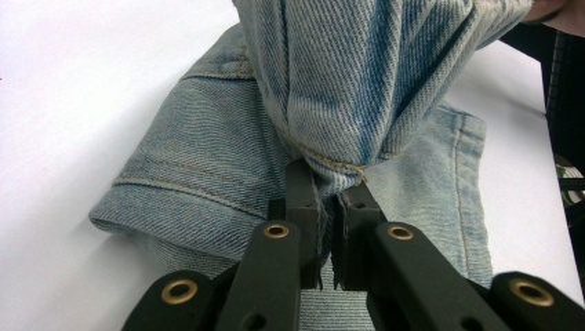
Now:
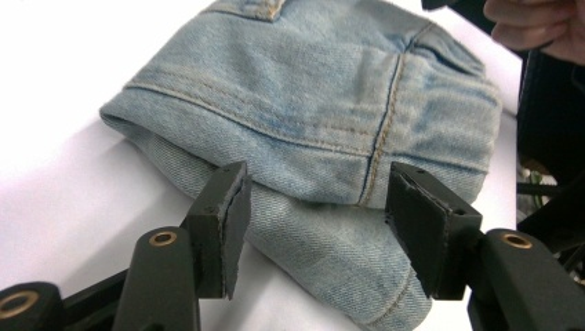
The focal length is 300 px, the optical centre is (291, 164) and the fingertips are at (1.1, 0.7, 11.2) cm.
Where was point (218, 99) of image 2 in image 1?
[222, 188]
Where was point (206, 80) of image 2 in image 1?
[205, 166]
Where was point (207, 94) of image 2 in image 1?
[208, 182]
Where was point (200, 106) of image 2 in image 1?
[201, 197]
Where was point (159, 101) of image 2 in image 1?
[152, 196]
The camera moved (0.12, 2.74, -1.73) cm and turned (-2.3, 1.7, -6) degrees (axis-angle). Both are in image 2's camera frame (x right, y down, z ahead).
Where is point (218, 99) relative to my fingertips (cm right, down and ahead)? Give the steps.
In image 1: (222, 188)
Lens distortion: small
Corrected for the turn = (222, 188) rotated by (2.3, -1.7, 6) degrees = (211, 168)
Shift in y = 168 − 99 = 69 px
Pixels from centre = 168 − 164 = 4 px
Depth = (focal length × move down − pixels from centre × move ahead) ÷ shift = (300 × 2.74 − 4 × (-1.73)) ÷ 69 = (822 − (-6.92)) ÷ 69 = 828.92 ÷ 69 = 12.0 cm
Right of the camera = (x − centre x) × depth ÷ focal length = (218 − 291) × 12.0 ÷ 300 = -2.9 cm
Down from the camera = (y − centre y) × depth ÷ focal length = (99 − 164) × 12.0 ÷ 300 = -2.6 cm
Offset = (right, down, depth) − fingertips = (-2.9, -2.6, 12.0) − (1.1, 0.7, 11.2) = (-4.0, -3.3, 0.8) cm
Is that point where the fingertips would close? no
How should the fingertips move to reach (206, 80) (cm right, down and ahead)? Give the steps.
In image 1: (205, 166)
Lens distortion: small
Corrected for the turn = (205, 166) rotated by (2.3, -1.7, 6) degrees = (196, 144)
Shift in y = 144 − 80 = 64 px
Pixels from centre = 144 − 164 = -20 px
Depth = (focal length × move down − pixels from centre × move ahead) ÷ shift = (300 × 2.74 − (-20) × (-1.73)) ÷ 64 = (822 − 34.6) ÷ 64 = 787.4 ÷ 64 = 12.3 cm
Right of the camera = (x − centre x) × depth ÷ focal length = (206 − 291) × 12.3 ÷ 300 = -3.5 cm
Down from the camera = (y − centre y) × depth ÷ focal length = (80 − 164) × 12.3 ÷ 300 = -3.4 cm
Offset = (right, down, depth) − fingertips = (-3.5, -3.4, 12.3) − (1.1, 0.7, 11.2) = (-4.6, -4.1, 1.1) cm
Is that point where the fingertips would close? no
